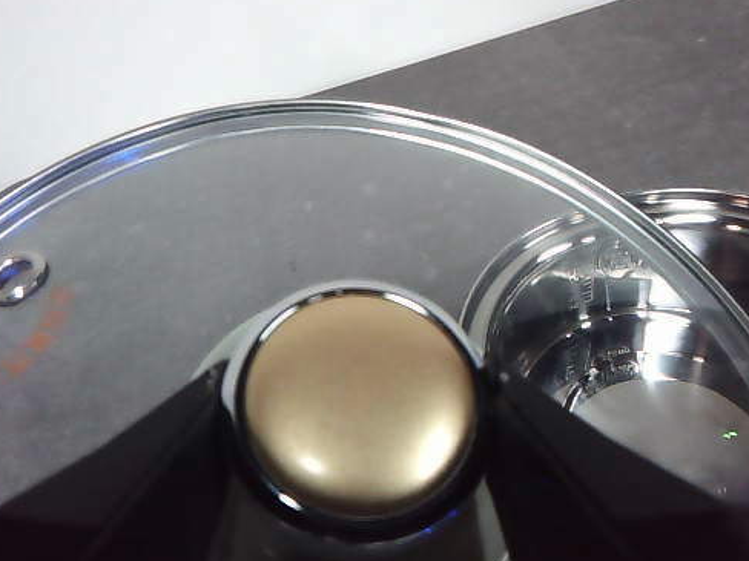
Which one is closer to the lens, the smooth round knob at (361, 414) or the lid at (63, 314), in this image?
the smooth round knob
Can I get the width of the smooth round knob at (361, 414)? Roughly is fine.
4 cm
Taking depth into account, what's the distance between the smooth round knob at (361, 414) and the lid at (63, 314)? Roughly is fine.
11 cm
